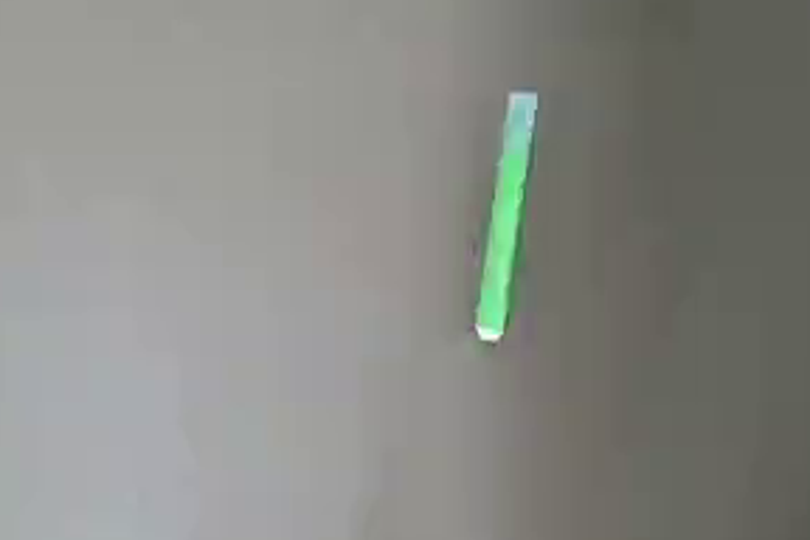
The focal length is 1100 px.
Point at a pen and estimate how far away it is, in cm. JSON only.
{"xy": [502, 217], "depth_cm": 58.8}
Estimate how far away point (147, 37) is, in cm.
58.4
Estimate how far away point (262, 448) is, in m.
0.628
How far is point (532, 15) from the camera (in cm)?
57.8
